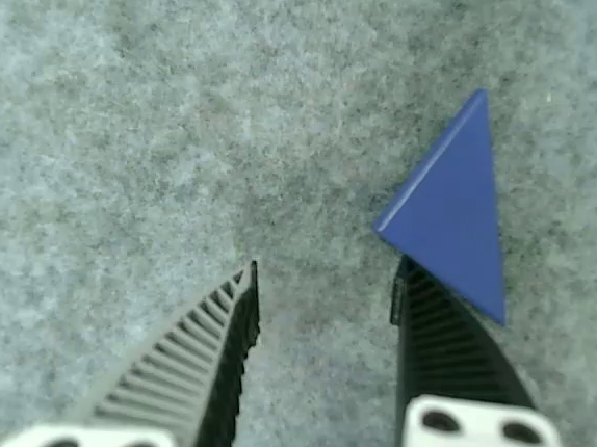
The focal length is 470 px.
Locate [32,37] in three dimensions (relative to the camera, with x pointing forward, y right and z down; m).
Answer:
(0.123, -0.069, -0.048)

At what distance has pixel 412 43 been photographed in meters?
0.132

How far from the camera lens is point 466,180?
12.9 centimetres

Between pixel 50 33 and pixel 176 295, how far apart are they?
77mm

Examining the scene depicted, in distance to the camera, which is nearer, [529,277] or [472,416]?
[472,416]

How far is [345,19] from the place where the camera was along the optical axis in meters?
0.130

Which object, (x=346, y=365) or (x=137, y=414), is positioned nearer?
(x=137, y=414)

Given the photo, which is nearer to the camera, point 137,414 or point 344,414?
point 137,414

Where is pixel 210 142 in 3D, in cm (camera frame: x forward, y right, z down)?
(13.1, -2.4, -2.2)

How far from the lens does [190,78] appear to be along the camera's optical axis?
0.128 metres

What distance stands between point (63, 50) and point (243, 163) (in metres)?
0.055

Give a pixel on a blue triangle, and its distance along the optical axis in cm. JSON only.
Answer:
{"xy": [450, 216], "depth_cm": 13.0}

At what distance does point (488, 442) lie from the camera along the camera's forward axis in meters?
0.069

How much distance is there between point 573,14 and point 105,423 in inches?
6.11

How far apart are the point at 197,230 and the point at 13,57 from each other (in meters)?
0.065

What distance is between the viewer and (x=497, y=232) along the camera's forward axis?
13.2 centimetres

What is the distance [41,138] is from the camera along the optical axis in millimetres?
126

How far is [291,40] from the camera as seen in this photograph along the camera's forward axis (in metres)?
0.130
